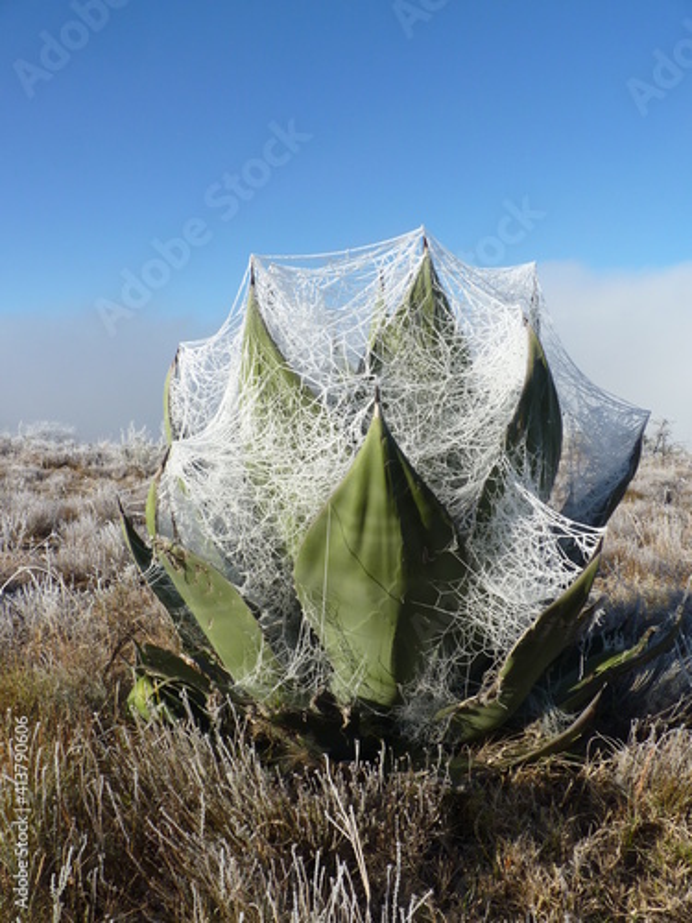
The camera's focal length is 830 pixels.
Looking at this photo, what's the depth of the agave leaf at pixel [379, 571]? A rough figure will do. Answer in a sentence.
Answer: Measured from the camera, the agave leaf at pixel [379, 571] is 2.1 m away.
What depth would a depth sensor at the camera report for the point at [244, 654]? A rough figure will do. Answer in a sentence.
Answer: From the look of it, the point at [244, 654] is 2.4 m from the camera.
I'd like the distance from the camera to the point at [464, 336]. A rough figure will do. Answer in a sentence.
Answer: The camera is separated from the point at [464, 336] by 2.5 m.
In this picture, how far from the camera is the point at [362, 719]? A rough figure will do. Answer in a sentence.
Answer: From the viewpoint of this photo, the point at [362, 719] is 2.4 m away.
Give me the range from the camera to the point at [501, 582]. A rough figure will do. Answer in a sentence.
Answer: The point at [501, 582] lies at roughly 2.2 m from the camera.
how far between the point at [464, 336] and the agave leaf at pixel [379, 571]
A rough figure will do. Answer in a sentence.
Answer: Going straight from the point at [464, 336] to the agave leaf at pixel [379, 571] covers 0.8 m.
